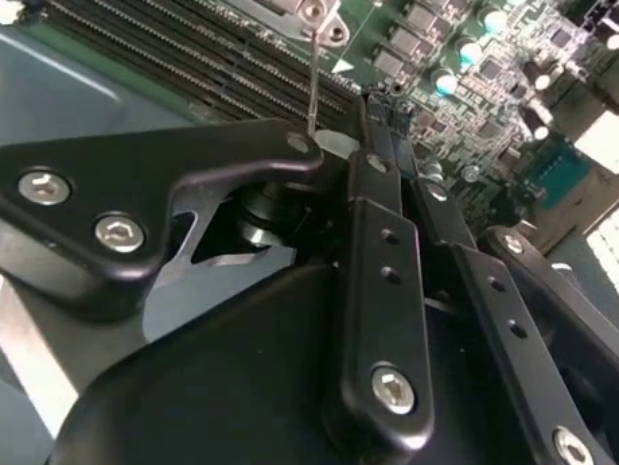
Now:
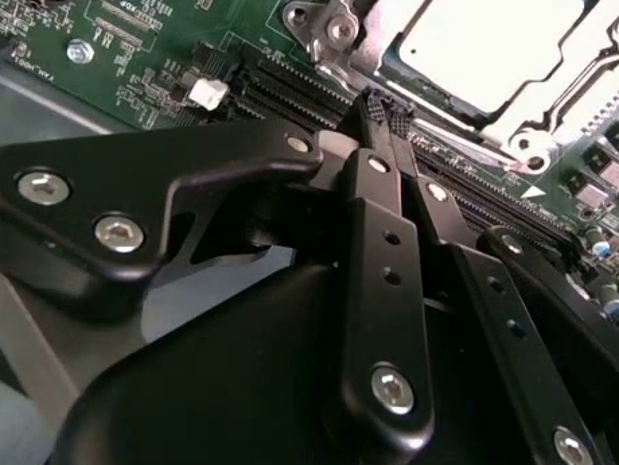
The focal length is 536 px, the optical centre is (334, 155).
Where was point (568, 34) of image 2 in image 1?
out of view
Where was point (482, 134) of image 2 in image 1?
[275, 2]
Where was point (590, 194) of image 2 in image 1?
[386, 62]
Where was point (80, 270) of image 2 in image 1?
on the gripper
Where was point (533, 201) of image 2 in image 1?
[344, 76]
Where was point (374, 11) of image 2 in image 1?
out of view
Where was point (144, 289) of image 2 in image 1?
on the gripper
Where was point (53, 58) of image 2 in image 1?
out of view
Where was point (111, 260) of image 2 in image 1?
on the gripper
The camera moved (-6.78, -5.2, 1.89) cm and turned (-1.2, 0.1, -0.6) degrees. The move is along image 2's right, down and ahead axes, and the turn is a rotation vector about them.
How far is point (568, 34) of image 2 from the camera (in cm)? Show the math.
Same point in image 1: out of view, so can't triangulate
Depth ~ 15.2 cm
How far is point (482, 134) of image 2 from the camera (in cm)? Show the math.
Same point in image 1: (275, 2)
Lens distortion: small
Without the rotation = (275, 2) rotated by (1.2, -0.1, 0.6) degrees = (275, -11)
Shift in x = 275 - 482 = -207 px
Pixels from centre = 275 - 334 = -59 px
Depth = (focal length * move right - pixels from centre * move ahead) / shift = (536 * (-6.78) - (-59) * 1.89) / (-207) = (-3634.08 - (-111.51)) / (-207) = -3522.57 / (-207) = 17.0 cm
